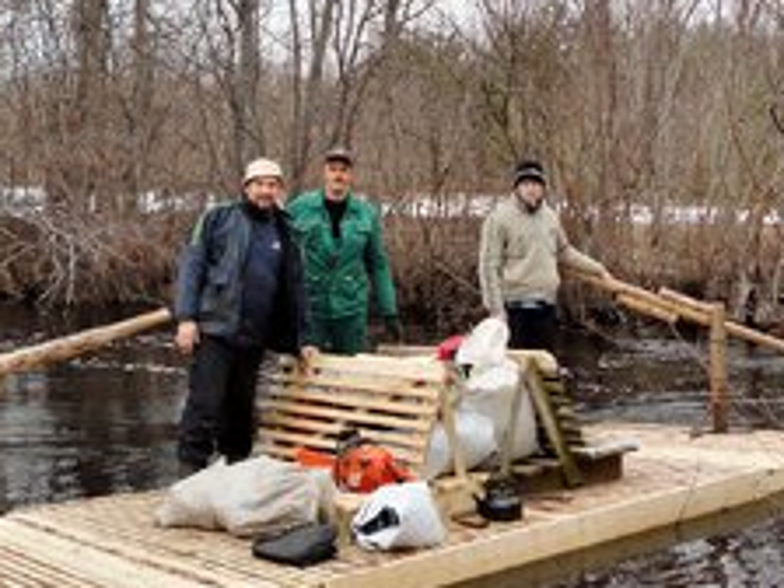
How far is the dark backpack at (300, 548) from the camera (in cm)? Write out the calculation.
Edge pixels: (252, 552), (338, 536)
Actual size ≈ 42.3 cm
Apparent size = √((338 - 252)² + (552 - 536)²) = 87 px
Focal length ≈ 1330 px
Distance from the camera = focal length · actual size / apparent size = 1330 · 42.3 / 87 = 646.7 cm
